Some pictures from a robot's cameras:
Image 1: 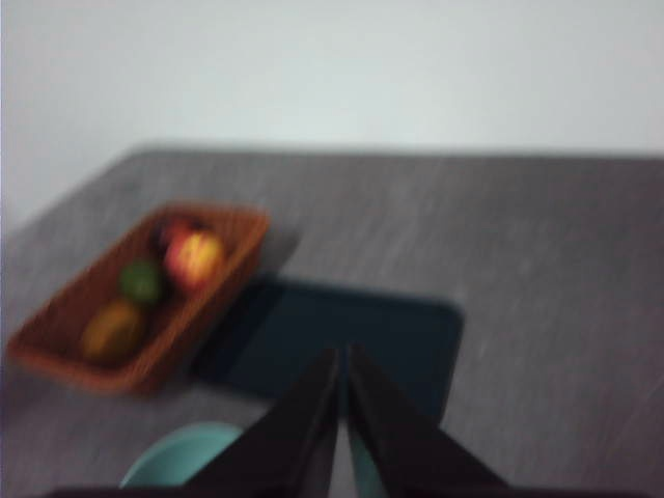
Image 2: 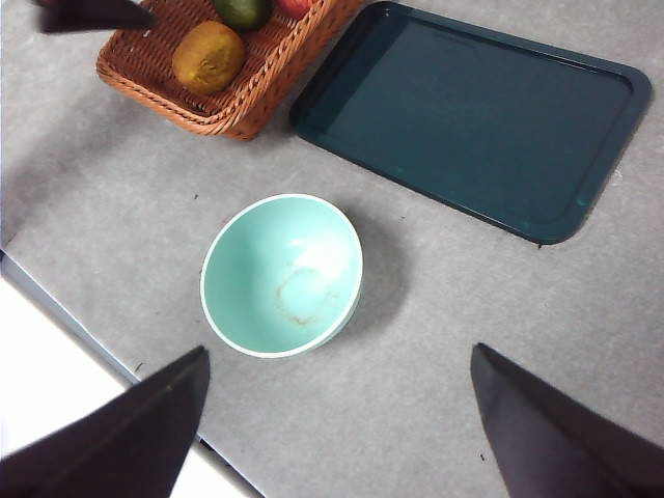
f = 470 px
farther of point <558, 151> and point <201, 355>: point <558, 151>
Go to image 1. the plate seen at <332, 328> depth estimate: 520 millimeters
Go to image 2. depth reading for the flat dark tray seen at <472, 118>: 391 millimeters
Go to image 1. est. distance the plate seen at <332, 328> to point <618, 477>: 288 millimeters
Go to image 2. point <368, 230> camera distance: 382 millimeters
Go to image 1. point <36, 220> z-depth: 843 millimeters
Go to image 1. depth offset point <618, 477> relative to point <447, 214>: -291 millimeters
